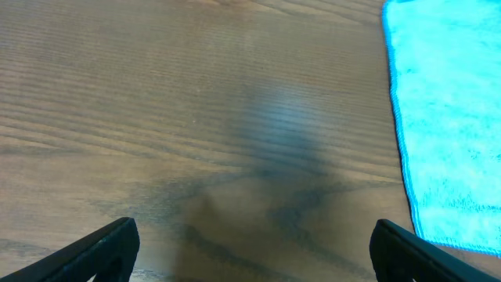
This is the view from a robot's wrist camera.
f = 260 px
| TCP advance needed to reach the fuzzy blue top cloth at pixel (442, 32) | 0.246 meters |
| sideways and up-down TCP shift to the fuzzy blue top cloth | right 0.219 meters / up 0.058 meters |
